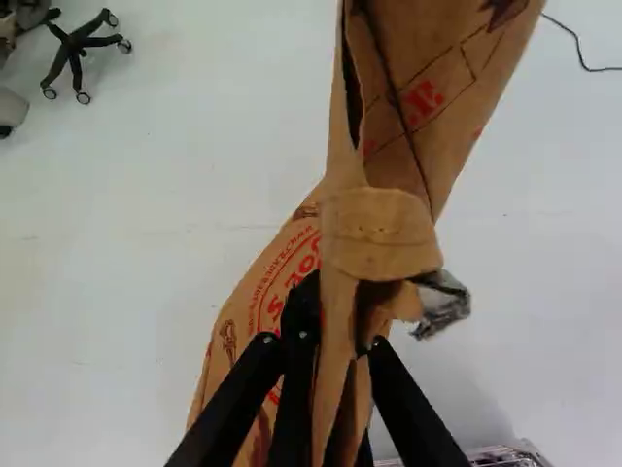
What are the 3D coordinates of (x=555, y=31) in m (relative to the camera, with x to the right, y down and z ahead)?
(0.940, -0.848, 0.853)

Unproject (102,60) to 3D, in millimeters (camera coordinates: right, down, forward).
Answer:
(-1434, -1207, 1454)

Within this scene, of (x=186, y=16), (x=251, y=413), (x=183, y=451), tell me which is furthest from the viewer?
(x=186, y=16)

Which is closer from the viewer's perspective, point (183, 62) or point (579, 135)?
point (579, 135)

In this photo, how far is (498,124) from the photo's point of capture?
2.721 ft

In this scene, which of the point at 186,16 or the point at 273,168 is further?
the point at 186,16

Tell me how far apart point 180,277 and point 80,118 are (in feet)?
4.373

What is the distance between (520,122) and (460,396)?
959 millimetres

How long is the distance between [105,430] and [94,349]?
33.2cm

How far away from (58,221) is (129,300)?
0.720m

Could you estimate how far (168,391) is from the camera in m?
0.879

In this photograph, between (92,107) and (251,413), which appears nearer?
(251,413)

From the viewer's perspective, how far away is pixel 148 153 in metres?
1.171

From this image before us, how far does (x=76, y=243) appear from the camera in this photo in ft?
3.763

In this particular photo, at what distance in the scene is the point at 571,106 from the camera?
785 millimetres

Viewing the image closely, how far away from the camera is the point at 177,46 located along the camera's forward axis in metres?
1.309

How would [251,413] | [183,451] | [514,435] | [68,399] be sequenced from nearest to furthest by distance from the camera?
[183,451] < [251,413] < [514,435] < [68,399]

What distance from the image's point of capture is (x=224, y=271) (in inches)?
36.89

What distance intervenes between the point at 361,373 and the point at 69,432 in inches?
61.95

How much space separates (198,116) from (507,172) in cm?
137.0

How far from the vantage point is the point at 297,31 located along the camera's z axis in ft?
3.712

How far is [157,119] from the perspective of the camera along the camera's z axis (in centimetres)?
121.1

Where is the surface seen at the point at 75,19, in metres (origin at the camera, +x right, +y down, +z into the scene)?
(-1.958, -1.792, 1.695)
